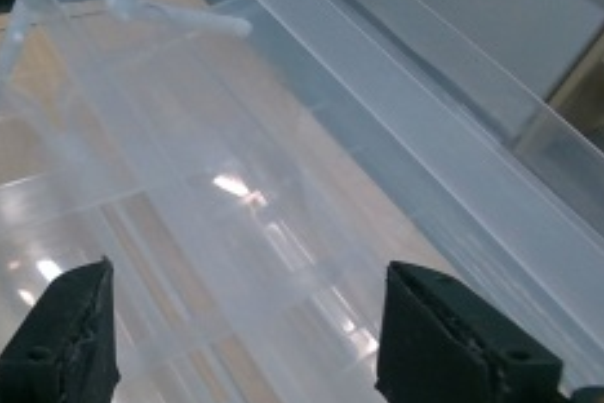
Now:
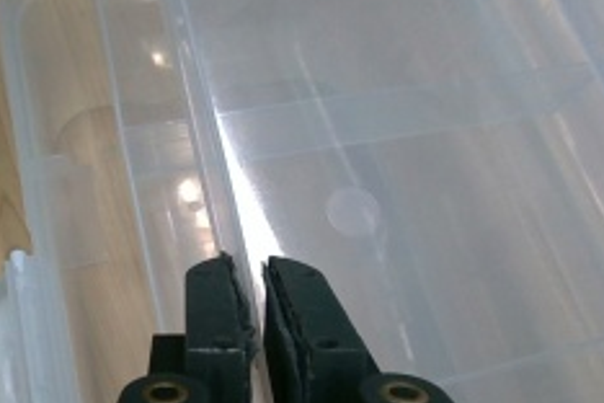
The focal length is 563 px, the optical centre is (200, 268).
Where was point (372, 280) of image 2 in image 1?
out of view
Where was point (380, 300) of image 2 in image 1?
out of view
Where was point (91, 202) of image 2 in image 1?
out of view
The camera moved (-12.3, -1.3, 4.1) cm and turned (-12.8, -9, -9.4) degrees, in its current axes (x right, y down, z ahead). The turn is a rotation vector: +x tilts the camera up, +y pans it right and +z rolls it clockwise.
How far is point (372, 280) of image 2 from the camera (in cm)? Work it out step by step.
Same point in image 1: out of view, so can't triangulate
Depth by eye ≈ 20.2 cm
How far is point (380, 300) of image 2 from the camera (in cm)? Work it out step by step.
Same point in image 1: out of view, so can't triangulate
Depth by eye ≈ 20.2 cm
